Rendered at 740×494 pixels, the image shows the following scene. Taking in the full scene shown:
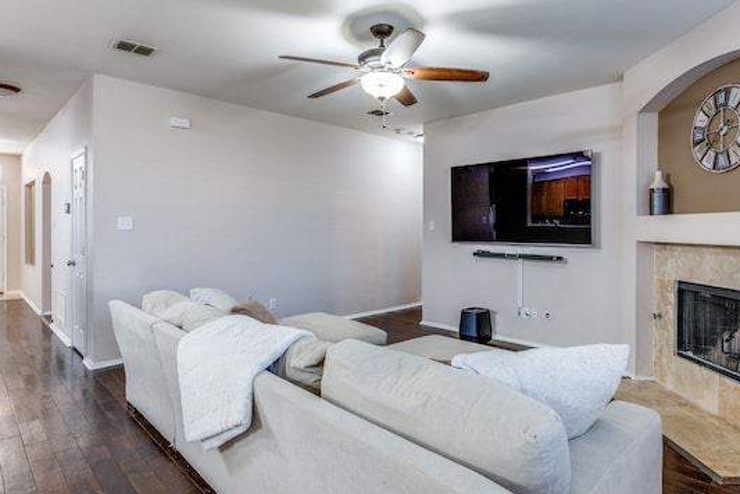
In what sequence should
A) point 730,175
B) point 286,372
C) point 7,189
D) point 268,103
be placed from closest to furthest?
point 286,372 < point 730,175 < point 268,103 < point 7,189

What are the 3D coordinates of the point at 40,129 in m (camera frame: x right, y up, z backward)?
(-4.38, 1.57, -5.94)

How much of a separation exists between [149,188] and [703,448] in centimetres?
455

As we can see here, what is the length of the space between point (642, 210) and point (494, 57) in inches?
67.8

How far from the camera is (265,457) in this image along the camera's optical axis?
1.62 meters

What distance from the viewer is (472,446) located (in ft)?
3.54

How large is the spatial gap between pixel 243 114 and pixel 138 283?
204 centimetres

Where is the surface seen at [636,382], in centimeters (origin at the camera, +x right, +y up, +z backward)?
(212, -107, -351)

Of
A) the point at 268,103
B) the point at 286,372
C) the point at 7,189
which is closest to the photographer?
the point at 286,372

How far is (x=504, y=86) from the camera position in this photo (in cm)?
400

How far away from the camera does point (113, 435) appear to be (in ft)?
8.85

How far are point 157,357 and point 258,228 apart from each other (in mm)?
2715

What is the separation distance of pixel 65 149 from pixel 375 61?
3.84 meters

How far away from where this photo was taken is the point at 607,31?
2.85m

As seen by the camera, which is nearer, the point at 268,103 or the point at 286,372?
the point at 286,372

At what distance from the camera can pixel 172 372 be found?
217 cm

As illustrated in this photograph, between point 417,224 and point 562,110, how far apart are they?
292 cm

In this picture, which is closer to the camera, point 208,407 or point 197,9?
point 208,407

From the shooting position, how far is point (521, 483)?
101cm

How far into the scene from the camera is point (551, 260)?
4292 mm

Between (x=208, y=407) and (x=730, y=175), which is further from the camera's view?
(x=730, y=175)

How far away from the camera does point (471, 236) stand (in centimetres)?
495

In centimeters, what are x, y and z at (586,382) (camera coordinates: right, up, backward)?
(64, -40, -131)
